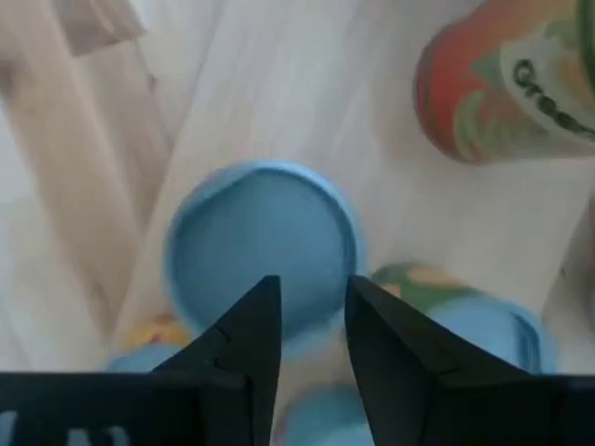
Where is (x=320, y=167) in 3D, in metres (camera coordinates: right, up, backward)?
(0.010, 0.025, -0.185)

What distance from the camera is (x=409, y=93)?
187mm

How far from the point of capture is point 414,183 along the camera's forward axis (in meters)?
0.192

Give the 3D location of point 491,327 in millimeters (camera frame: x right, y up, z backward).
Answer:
(69, -38, -146)

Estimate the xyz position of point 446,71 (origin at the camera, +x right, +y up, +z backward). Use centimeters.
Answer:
(5.8, 5.9, -15.9)

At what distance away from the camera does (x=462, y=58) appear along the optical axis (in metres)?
0.148

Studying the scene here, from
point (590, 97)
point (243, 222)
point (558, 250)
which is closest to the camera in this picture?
point (590, 97)

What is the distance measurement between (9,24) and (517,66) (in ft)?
0.776

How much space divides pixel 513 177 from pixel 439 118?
0.057m

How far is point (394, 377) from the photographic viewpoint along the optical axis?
71 mm

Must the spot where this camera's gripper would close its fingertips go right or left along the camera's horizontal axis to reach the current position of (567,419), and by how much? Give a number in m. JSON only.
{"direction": "right", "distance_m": 0.018}

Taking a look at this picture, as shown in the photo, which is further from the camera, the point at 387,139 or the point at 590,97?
the point at 387,139

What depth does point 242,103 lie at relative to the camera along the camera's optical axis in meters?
0.177

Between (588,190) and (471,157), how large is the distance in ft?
0.244

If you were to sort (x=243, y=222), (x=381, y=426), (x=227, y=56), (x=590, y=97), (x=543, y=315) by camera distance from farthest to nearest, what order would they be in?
(x=543, y=315), (x=227, y=56), (x=243, y=222), (x=590, y=97), (x=381, y=426)

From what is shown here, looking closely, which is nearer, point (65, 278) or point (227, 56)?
point (227, 56)

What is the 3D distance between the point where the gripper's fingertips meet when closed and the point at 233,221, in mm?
44

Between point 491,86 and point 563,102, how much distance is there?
27mm

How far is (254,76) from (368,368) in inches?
5.40

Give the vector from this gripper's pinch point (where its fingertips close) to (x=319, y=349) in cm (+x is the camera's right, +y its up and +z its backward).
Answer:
(0.5, -4.2, -8.5)

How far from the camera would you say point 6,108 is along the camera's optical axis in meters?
0.205

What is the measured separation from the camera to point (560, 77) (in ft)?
0.351

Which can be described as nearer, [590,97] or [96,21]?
[590,97]

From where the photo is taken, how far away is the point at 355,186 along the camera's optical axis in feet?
0.616

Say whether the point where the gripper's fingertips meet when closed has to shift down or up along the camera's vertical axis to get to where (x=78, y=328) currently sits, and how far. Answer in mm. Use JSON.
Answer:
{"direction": "down", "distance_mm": 41}

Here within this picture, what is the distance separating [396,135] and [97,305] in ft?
0.607

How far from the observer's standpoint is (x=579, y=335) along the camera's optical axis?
0.869ft
